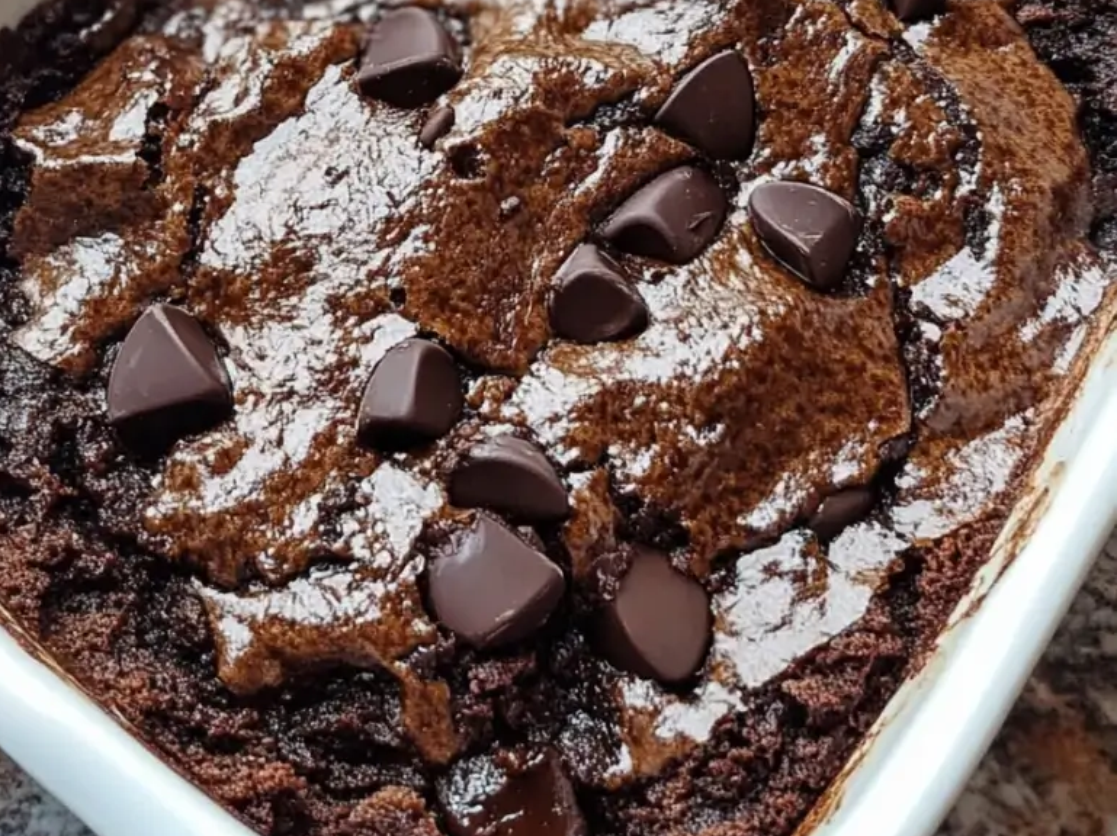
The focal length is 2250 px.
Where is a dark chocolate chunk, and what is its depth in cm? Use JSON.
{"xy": [514, 809], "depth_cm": 20.6}
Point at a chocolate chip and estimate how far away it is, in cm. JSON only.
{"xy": [166, 380], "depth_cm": 21.9}
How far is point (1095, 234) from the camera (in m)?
0.235
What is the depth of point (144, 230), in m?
0.232
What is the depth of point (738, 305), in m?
0.222
